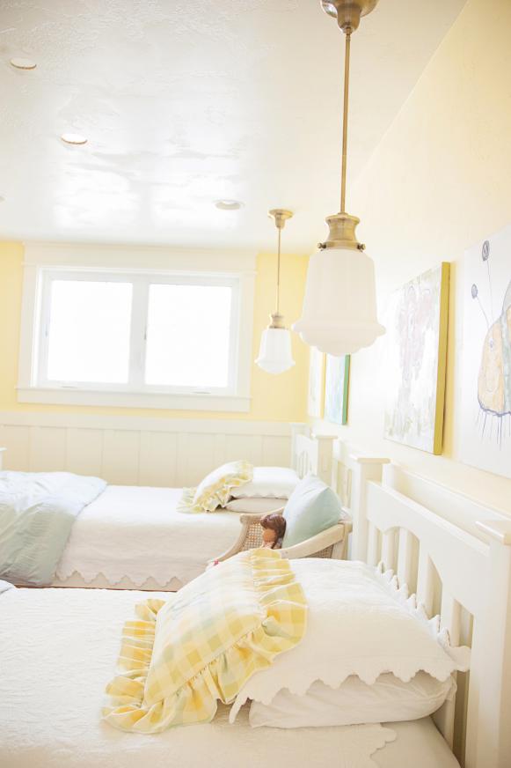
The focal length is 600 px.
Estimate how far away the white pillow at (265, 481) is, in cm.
326.4
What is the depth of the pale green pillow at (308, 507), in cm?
235.5
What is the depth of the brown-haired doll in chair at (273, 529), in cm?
252.5
